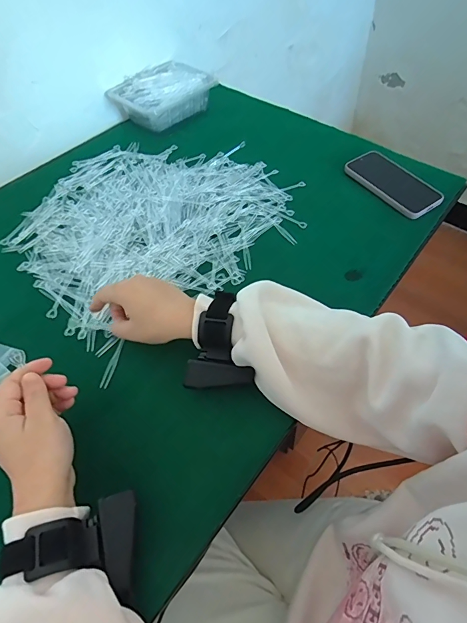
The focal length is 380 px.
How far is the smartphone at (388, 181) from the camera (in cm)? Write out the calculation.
Edges: (355, 158), (431, 210)
Actual size across the view ~ 14.9 cm
Size in the image = sqrt((431 - 355)**2 + (210 - 158)**2) = 92 px
Distance = focal length * actual size / size in the image = 380 * 14.9 / 92 = 61.5 cm
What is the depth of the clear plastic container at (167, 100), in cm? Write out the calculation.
Edges: (128, 118), (213, 76)
Actual size across the view ~ 18.3 cm
Size in the image = sqrt((213 - 128)**2 + (118 - 76)**2) = 95 px
Distance = focal length * actual size / size in the image = 380 * 18.3 / 95 = 73.2 cm
